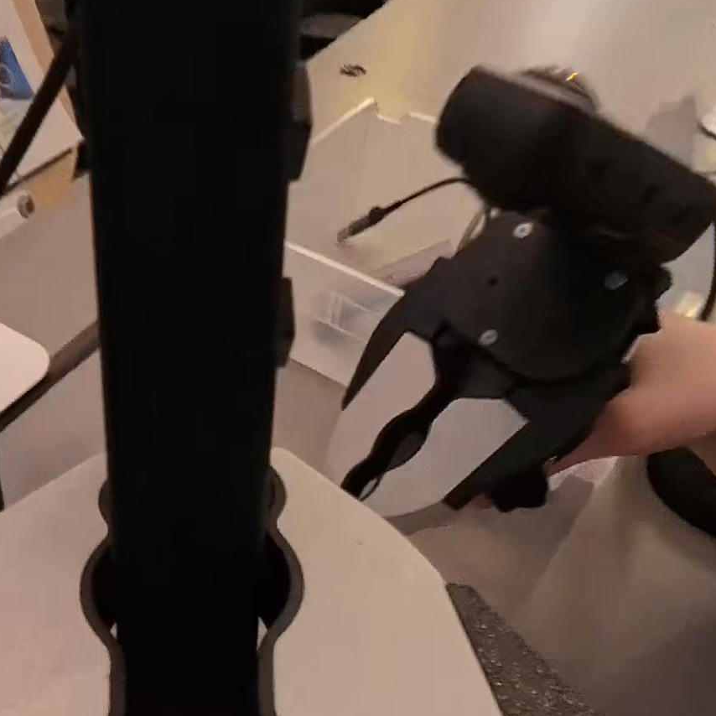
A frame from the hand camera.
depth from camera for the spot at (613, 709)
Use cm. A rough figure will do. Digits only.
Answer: 37
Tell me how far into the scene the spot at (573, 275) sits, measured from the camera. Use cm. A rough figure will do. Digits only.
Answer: 28
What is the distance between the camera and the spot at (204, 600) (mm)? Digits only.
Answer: 86
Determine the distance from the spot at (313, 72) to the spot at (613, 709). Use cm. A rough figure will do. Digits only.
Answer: 85
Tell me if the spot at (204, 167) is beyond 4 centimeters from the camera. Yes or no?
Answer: yes
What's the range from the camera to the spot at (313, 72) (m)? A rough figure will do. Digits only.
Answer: 0.99
